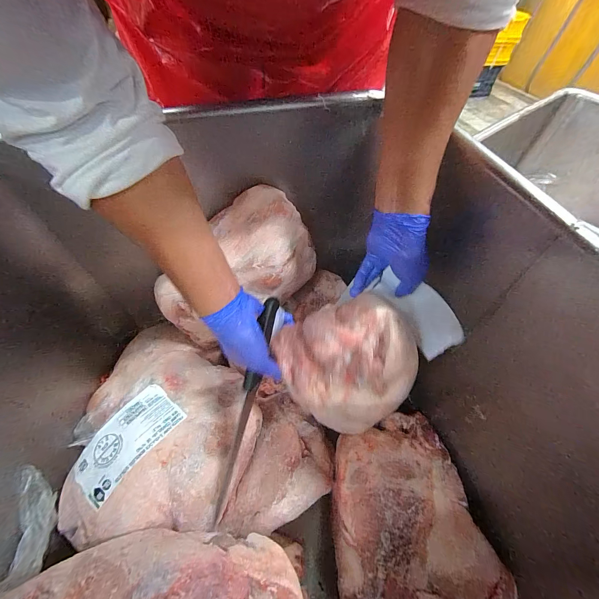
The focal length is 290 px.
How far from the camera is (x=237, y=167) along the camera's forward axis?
1.647 feet

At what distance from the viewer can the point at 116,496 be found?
15.67 inches

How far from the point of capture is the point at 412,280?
41.0cm

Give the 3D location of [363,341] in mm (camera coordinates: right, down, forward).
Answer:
(83, 55, 376)

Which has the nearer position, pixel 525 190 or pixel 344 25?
pixel 525 190

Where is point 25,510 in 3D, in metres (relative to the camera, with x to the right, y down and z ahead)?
(-0.382, 0.294, 0.404)

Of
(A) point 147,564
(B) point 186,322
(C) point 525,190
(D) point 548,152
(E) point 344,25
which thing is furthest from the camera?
(D) point 548,152

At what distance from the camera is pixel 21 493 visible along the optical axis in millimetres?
407

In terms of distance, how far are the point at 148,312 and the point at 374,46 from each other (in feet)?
2.293

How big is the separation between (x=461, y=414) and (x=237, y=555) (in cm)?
37.6

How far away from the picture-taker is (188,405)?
46.7 cm

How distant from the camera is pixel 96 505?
398mm

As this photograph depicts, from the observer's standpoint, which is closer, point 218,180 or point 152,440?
point 152,440

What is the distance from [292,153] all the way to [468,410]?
51.1 cm

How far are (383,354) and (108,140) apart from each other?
1.213 feet

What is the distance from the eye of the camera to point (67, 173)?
0.253m

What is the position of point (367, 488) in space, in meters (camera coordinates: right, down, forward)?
(0.111, 0.307, 0.470)

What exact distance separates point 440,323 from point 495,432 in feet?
0.532

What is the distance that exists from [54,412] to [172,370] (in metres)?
0.226

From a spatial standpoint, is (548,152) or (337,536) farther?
(548,152)

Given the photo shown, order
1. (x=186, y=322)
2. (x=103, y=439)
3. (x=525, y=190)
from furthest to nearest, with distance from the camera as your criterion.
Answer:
(x=186, y=322), (x=103, y=439), (x=525, y=190)

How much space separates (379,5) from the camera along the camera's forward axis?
0.364m

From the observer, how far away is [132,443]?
0.422 meters
